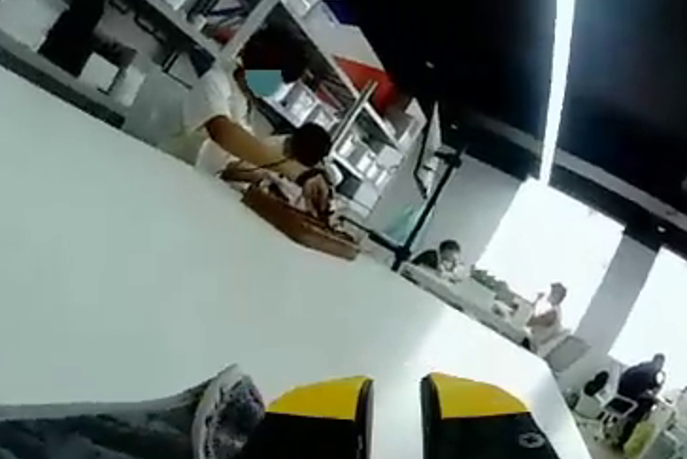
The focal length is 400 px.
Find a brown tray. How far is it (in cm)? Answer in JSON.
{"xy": [301, 227], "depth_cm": 98.7}
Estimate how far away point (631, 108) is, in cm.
316.3
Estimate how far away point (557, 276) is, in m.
5.26
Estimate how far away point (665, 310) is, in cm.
459.9
